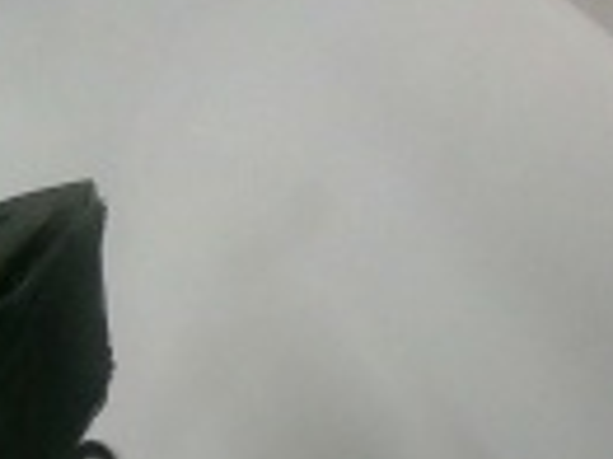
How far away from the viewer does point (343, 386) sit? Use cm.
About 16.8 centimetres.
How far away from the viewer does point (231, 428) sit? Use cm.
About 16.6 centimetres.
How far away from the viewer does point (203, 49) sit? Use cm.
About 21.6 centimetres.
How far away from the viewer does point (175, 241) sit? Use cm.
About 18.9 centimetres.
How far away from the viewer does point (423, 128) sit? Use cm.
About 19.6 centimetres.
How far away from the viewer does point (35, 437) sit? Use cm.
About 8.3 centimetres.
